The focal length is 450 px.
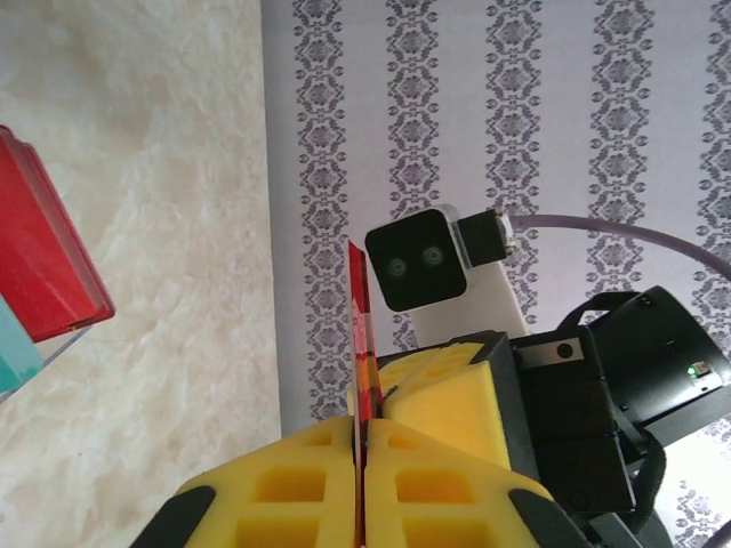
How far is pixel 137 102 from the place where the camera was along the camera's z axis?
35.1 centimetres

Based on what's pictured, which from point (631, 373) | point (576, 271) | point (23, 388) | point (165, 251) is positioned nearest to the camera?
point (631, 373)

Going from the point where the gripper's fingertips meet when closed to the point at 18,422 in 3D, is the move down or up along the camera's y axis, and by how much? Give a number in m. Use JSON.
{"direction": "down", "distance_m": 0.047}

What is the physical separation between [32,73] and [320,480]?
30.3cm

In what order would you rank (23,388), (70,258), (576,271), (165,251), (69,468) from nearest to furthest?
(70,258) → (23,388) → (69,468) → (165,251) → (576,271)

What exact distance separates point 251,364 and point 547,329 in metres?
0.408

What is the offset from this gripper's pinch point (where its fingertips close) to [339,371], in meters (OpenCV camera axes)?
(-0.028, 0.109, 0.594)

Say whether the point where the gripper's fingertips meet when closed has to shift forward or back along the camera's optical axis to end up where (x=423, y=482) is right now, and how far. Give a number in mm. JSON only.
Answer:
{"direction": "back", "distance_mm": 23}

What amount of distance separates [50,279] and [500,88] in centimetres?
59.0

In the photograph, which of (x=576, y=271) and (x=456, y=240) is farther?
(x=576, y=271)

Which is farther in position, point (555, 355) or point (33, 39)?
point (33, 39)

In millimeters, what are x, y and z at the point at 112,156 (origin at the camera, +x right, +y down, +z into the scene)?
(-179, -88, 324)

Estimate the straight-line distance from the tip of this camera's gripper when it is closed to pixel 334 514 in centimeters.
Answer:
3.7

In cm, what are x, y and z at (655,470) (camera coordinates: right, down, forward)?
(14.7, 9.6, 22.0)

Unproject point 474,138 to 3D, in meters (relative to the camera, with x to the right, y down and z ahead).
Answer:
(0.162, -0.193, 0.621)

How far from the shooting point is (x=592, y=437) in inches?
6.41

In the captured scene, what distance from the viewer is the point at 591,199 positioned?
23.77 inches

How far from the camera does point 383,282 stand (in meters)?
0.209

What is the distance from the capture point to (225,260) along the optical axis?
50.2 cm

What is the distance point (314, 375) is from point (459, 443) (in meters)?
0.588

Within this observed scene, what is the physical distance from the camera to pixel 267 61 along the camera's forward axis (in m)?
0.650

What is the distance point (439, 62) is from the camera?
2.020 feet

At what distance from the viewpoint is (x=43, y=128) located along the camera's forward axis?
0.265m

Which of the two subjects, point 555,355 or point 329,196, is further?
point 329,196

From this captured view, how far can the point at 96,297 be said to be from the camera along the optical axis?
7.95 inches

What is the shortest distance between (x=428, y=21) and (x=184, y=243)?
455 mm

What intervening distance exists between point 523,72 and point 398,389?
598 mm
